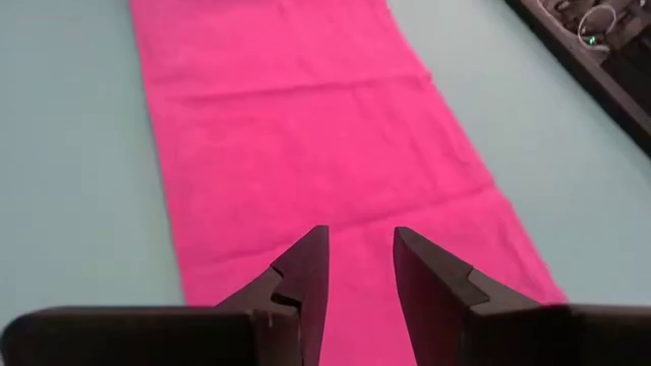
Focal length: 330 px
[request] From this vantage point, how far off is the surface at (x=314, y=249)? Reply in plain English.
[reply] Maybe 0.086 m.
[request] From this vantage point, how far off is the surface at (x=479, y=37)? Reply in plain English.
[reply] Maybe 0.375 m.
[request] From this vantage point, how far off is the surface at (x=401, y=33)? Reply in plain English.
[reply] Maybe 0.343 m.
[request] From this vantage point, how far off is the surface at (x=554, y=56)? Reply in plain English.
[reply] Maybe 0.387 m.
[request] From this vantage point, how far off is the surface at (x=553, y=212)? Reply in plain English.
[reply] Maybe 0.265 m.
